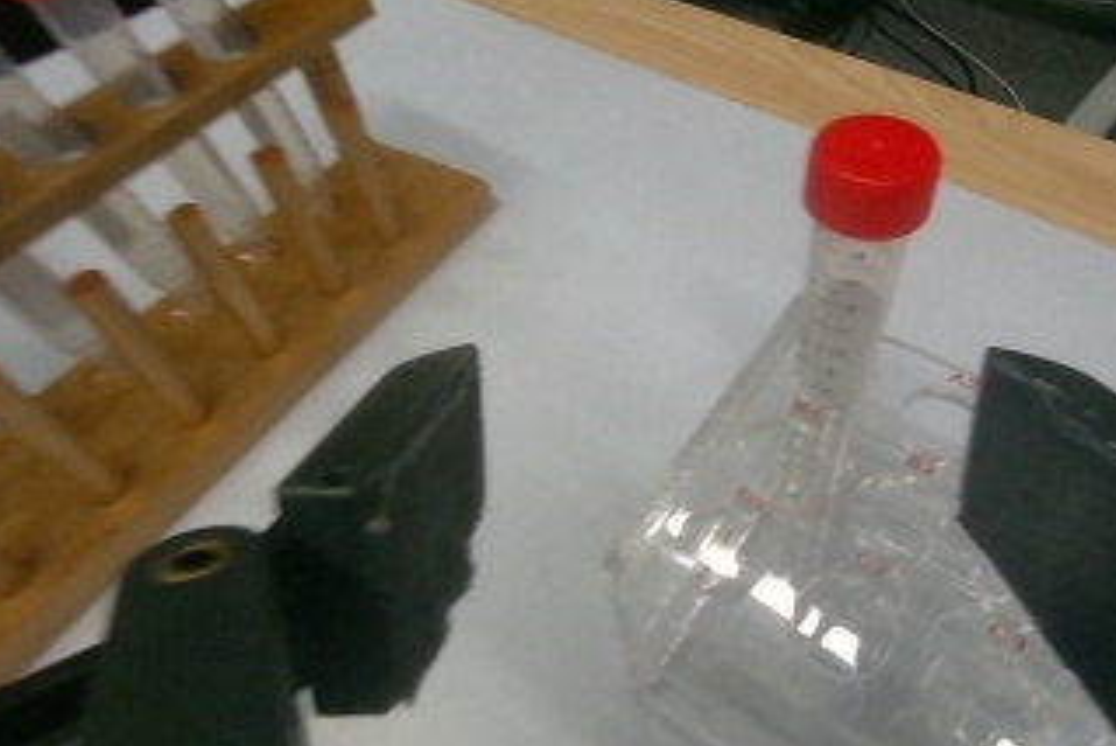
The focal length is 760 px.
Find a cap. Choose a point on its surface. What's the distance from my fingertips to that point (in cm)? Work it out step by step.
Where the fingertips would meet: pixel (709, 401), depth: about 11.2 cm
Cap: pixel (876, 155), depth: about 11.8 cm
Forward = object depth - fingertip depth = 11.8 - 11.2 = 0.6 cm
Right of the fingertips: about 2.6 cm
Down from the fingertips: about -3.8 cm
Straight-line distance = sqrt(forward^2 + right^2 + down^2) = sqrt(0.6^2 + 2.6^2 + (-3.8)^2) = 4.6 cm
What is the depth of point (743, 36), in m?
0.429
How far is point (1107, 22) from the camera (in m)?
1.549
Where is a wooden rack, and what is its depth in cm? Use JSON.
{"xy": [47, 544], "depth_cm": 20.8}
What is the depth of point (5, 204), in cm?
19.2
